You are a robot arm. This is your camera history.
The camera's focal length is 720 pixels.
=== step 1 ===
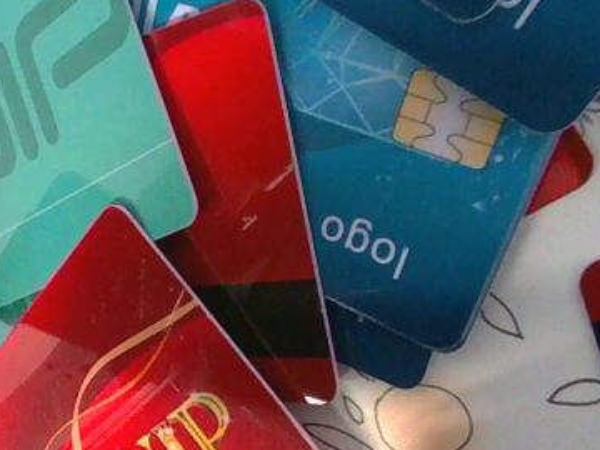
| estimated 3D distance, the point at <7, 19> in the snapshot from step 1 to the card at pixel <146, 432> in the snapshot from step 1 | 7.1 centimeters |
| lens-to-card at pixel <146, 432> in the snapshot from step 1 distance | 11.4 centimeters |
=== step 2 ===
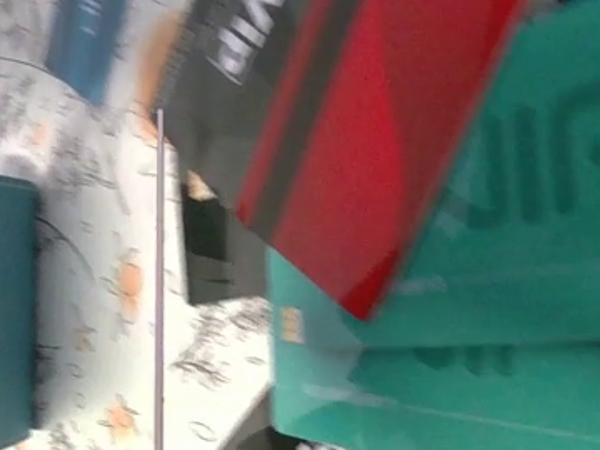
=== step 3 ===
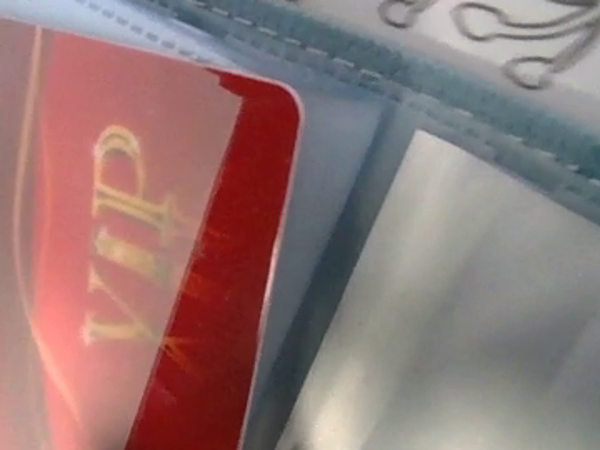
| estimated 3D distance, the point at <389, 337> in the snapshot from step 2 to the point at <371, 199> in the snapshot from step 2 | 2.9 centimeters |
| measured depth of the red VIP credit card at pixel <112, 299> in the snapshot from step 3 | 8.5 centimeters |
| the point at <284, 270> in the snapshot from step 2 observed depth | 17.6 centimeters |
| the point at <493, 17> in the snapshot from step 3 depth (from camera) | 7.2 centimeters |
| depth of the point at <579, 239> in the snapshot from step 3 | 7.2 centimeters |
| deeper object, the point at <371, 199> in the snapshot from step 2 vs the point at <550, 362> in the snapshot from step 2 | The point at <371, 199> in the snapshot from step 2 |
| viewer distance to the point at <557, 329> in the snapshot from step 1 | 8.7 centimeters |
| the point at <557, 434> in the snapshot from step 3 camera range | 7.7 centimeters |
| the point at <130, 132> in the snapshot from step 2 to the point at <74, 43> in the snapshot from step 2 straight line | 5.5 centimeters |
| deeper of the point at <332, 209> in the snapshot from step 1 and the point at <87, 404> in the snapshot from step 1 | The point at <87, 404> in the snapshot from step 1 |
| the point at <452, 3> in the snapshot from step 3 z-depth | 7.3 centimeters |
